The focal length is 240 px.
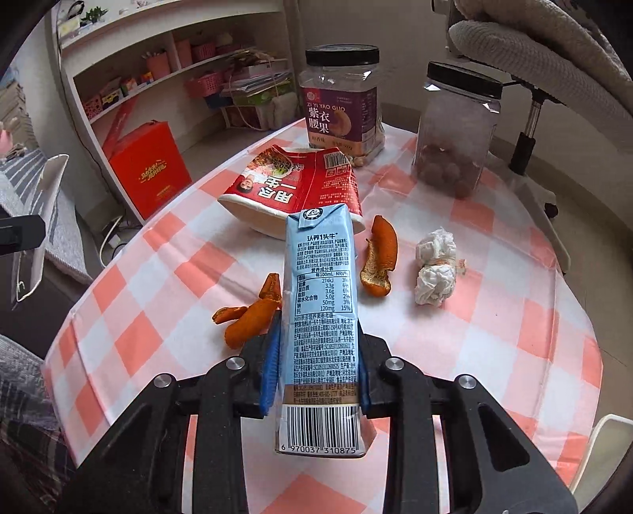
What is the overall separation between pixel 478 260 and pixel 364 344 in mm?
192

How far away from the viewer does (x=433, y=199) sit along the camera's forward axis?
26.7 centimetres

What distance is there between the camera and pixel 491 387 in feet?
0.45

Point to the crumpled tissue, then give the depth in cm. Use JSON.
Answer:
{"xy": [435, 269], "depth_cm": 17.8}

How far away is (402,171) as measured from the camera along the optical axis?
303mm

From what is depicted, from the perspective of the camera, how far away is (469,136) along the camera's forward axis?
0.691ft

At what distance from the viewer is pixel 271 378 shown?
0.259ft

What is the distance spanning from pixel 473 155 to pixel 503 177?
1.369ft

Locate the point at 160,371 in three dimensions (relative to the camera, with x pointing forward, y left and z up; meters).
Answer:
(0.171, 0.142, -0.103)

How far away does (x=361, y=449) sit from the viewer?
0.206 feet

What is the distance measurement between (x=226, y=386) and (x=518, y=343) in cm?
22.9

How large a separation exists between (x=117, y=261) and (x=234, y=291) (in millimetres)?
216

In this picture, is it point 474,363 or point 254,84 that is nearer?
point 474,363

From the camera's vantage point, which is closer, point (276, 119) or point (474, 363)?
point (474, 363)

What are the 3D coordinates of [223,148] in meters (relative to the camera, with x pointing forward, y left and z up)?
(1.031, 0.449, 0.530)

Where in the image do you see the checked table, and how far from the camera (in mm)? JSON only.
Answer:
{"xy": [514, 324], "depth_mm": 163}

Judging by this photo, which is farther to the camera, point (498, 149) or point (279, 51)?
point (279, 51)

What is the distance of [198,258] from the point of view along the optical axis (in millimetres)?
249

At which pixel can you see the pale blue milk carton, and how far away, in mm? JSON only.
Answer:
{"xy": [321, 301], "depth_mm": 99}

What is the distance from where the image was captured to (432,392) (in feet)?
0.22
